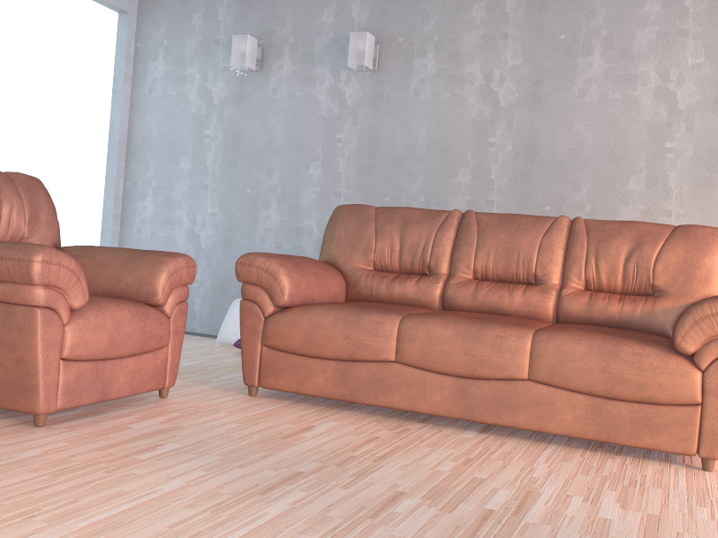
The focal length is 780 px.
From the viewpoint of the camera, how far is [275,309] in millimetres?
3534

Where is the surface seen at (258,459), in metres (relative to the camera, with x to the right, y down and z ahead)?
(-0.32, 0.61, 2.52)

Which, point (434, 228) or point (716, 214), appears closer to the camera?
point (434, 228)

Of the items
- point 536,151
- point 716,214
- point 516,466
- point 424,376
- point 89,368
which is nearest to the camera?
point 516,466

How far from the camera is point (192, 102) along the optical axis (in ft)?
18.9

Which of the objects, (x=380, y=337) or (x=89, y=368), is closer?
(x=89, y=368)

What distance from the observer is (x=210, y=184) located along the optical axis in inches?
224

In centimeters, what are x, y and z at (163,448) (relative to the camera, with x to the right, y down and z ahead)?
(-64, 58, 257)

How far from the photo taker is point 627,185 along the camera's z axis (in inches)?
181

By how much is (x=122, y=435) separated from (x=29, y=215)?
122 centimetres

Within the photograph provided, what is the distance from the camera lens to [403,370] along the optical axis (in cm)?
327

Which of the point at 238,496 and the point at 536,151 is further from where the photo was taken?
the point at 536,151

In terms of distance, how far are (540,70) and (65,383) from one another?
3.37 meters

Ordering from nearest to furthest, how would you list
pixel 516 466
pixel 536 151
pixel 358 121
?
pixel 516 466, pixel 536 151, pixel 358 121

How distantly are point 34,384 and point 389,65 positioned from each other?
3313 mm

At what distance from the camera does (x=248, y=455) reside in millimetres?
2565

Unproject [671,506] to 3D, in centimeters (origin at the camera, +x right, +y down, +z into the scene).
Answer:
(95, 72, 236)

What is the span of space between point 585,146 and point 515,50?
75cm

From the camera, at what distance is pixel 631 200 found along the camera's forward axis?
4.58 meters

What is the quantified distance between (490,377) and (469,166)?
2142mm

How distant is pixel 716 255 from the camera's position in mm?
3498

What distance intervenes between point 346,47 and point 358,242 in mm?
1799

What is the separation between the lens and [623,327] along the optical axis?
3495mm
